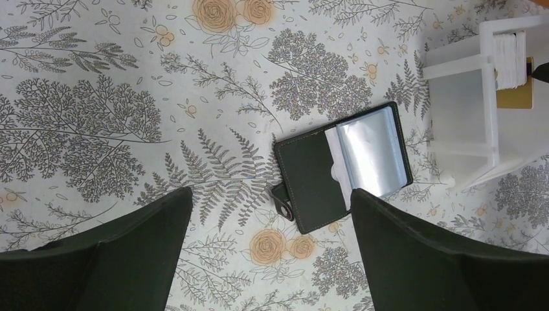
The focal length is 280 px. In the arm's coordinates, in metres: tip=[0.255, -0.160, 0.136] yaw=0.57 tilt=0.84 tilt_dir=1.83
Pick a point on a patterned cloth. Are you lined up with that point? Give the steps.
Patterned cloth: pixel (156, 89)
Where the gripper would land if it went straight down: (229, 166)
Offset right in the image ≈ -0.064 m
Offset up in the image ≈ 0.072 m
Image right, in the arm's axes = (cos(yaw), sin(yaw)) = (cos(0.57), sin(0.57)) = (0.842, 0.540)
Image up, in the arm's axes = (-sin(yaw), cos(yaw)) = (-0.540, 0.842)
Move = offset right · image right + offset up · image up = -0.064 · (0.842, 0.540) + 0.072 · (-0.540, 0.842) = (-0.093, 0.026) m
Goal = tip + move = (0.255, -0.160) + (-0.093, 0.026) = (0.162, -0.134) m
Distance to move = √((-0.093)² + 0.026²) = 0.097 m
Lined up (within 0.02 m)? 0.097 ≥ 0.02, so no
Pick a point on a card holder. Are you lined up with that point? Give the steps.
Card holder: pixel (309, 201)
Where the gripper would land if it went straight down: (229, 166)
Offset right in the image ≈ 0.084 m
Offset up in the image ≈ -0.038 m
Image right, in the arm's axes = (cos(yaw), sin(yaw)) = (cos(0.57), sin(0.57)) = (0.842, 0.540)
Image up, in the arm's axes = (-sin(yaw), cos(yaw)) = (-0.540, 0.842)
Move = offset right · image right + offset up · image up = 0.084 · (0.842, 0.540) + (-0.038) · (-0.540, 0.842) = (0.091, 0.013) m
Goal = tip + move = (0.255, -0.160) + (0.091, 0.013) = (0.346, -0.147) m
Distance to move = √(0.091² + 0.013²) = 0.092 m
Lined up (within 0.02 m)? 0.092 ≥ 0.02, so no
